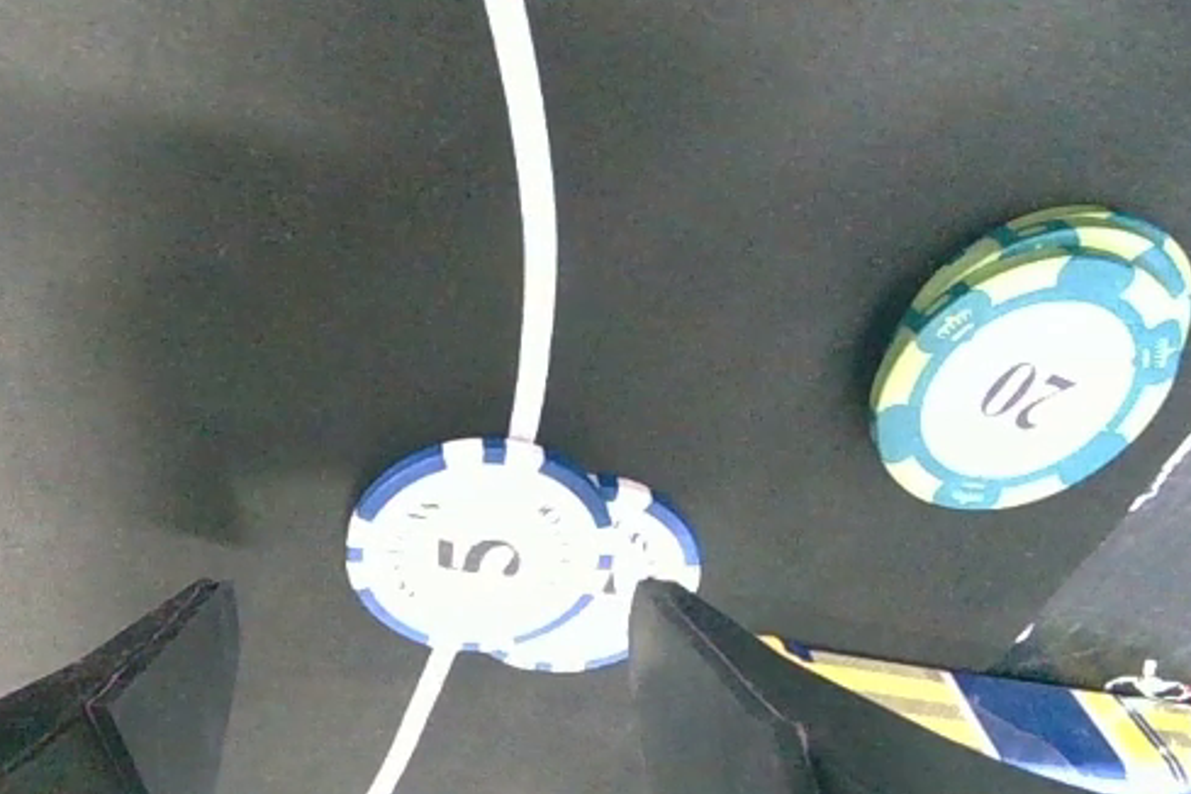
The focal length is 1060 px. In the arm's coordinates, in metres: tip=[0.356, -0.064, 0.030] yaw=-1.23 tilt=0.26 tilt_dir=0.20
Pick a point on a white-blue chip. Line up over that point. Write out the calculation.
White-blue chip: pixel (476, 549)
Going straight down, the gripper lands at: (429, 552)
Offset right in the picture: about 0.007 m
Offset up in the picture: about 0.001 m
Picture right, in the arm's axes = (cos(yaw), sin(yaw)) = (cos(-1.23), sin(-1.23)) = (0.334, -0.942)
Picture up, in the arm's axes = (-sin(yaw), cos(yaw)) = (0.942, 0.334)
Move = offset right * picture right + offset up * picture up = 0.007 * (0.334, -0.942) + 0.001 * (0.942, 0.334) = (0.003, -0.006) m
New position = tip + move = (0.356, -0.064) + (0.003, -0.006) = (0.359, -0.070) m
Distance to move = sqrt(0.003^2 + (-0.006)^2) = 0.007 m
Lined up before moving (within 0.02 m)? 0.007 < 0.02, so yes
